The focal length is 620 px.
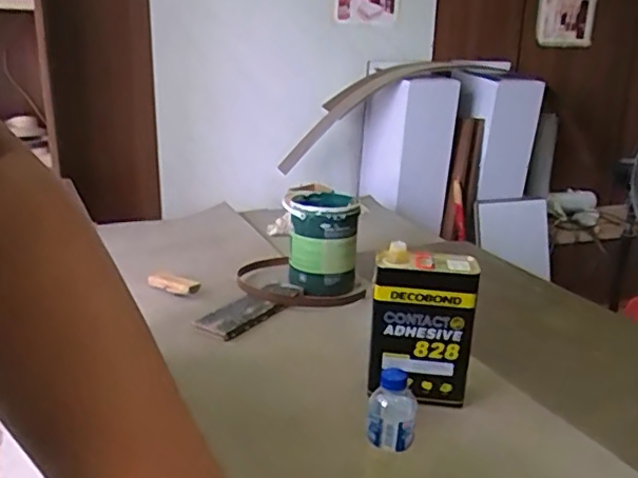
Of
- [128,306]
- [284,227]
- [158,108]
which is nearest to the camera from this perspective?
[128,306]

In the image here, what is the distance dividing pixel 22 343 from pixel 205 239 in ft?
6.222

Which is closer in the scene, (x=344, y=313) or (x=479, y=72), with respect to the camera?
(x=344, y=313)

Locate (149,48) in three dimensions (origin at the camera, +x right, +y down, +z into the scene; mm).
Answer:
(-645, -723, 2342)

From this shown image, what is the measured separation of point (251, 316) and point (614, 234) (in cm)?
181.8

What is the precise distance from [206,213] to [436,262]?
4.307ft

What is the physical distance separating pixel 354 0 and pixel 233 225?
1.293m

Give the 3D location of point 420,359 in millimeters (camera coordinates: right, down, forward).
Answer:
(166, 198, 1013)

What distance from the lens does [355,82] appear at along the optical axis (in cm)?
257.6

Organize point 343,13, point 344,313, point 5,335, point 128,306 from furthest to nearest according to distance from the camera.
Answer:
point 343,13
point 344,313
point 128,306
point 5,335

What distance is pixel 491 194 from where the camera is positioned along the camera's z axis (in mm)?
2599

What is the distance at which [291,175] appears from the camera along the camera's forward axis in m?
2.305

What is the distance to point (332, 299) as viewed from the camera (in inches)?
54.58

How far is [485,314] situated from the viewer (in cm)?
132.9

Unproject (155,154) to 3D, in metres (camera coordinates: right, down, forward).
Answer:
(-0.623, -0.324, 2.351)

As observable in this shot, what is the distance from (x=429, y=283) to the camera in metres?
0.971

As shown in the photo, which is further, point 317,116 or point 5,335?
point 317,116

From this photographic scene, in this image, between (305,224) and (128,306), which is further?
(305,224)

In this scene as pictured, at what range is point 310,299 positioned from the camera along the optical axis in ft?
4.554

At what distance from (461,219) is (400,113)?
1.621 feet

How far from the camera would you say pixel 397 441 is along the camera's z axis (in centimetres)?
72.7

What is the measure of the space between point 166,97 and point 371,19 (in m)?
0.965

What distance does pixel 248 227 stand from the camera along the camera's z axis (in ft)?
6.568
